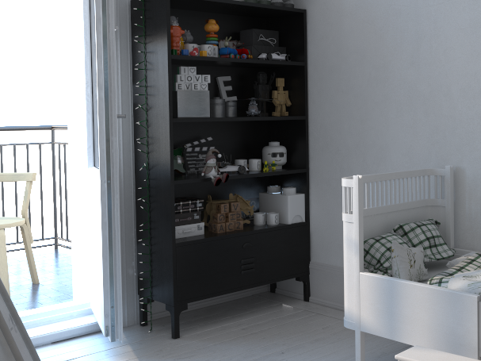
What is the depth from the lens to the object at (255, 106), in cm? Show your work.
Edge pixels: (224, 104), (290, 104)
Real size across the line of sight ≈ 36.6 cm
Size in pixels = 290 − 224 = 66 px
Focal length ≈ 700 px
Distance = focal length × real size ÷ size in pixels = 700 × 36.6 ÷ 66 = 388.2 cm
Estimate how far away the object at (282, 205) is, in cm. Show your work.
Edge pixels: (259, 205), (305, 205)
Real size across the line of sight ≈ 26.5 cm
Size in pixels = 305 − 259 = 46 px
Distance = focal length × real size ÷ size in pixels = 700 × 26.5 ÷ 46 = 403.3 cm
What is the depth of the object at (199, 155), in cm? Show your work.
Edge pixels: (200, 139), (200, 174)
Real size across the line of sight ≈ 19.4 cm
Size in pixels = 174 − 139 = 35 px
Distance = focal length × real size ÷ size in pixels = 700 × 19.4 ÷ 35 = 388.0 cm
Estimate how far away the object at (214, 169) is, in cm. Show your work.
Edge pixels: (208, 149), (221, 183)
Real size across the line of sight ≈ 18.1 cm
Size in pixels = √((221 − 208)² + (183 − 149)²) = 36 px
Distance = focal length × real size ÷ size in pixels = 700 × 18.1 ÷ 36 = 351.9 cm
